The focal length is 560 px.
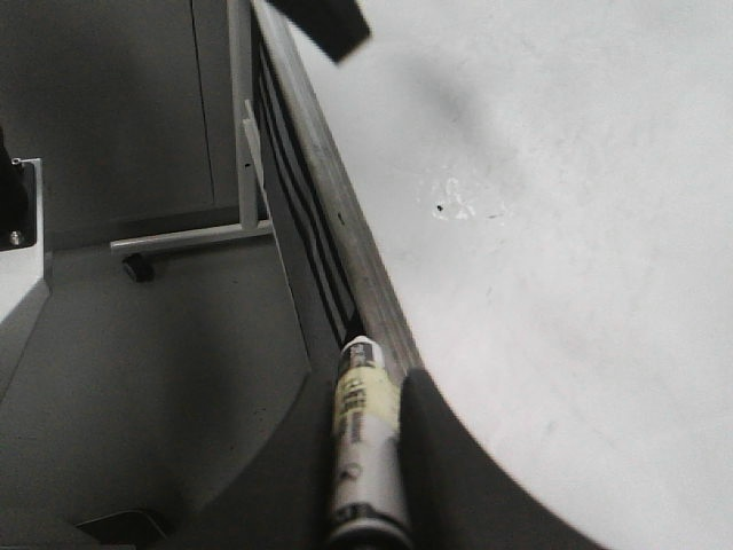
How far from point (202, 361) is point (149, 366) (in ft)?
0.362

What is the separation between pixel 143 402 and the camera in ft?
3.899

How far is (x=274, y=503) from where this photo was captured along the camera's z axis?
6.9 centimetres

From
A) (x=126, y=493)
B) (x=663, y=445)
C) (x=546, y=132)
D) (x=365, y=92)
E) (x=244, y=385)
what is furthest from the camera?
(x=244, y=385)

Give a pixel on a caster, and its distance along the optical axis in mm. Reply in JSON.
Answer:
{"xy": [139, 268], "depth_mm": 1335}

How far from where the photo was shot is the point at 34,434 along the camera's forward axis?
1.117m

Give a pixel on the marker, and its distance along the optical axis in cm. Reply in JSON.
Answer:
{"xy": [367, 447], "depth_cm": 9.2}

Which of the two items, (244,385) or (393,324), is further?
(244,385)

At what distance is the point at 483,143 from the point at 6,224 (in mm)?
317

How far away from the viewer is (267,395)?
1.231 m

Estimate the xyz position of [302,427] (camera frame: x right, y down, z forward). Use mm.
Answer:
(-11, 26, 88)

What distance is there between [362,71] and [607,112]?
0.155 meters

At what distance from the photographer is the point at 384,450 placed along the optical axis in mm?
93

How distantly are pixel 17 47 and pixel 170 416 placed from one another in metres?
0.731

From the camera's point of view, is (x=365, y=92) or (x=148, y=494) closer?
(x=365, y=92)

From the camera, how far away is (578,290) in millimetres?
230

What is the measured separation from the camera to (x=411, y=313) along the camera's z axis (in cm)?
26.5

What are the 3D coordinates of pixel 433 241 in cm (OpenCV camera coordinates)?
(3.0, -1.1, 27.4)

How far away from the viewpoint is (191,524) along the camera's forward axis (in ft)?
0.214
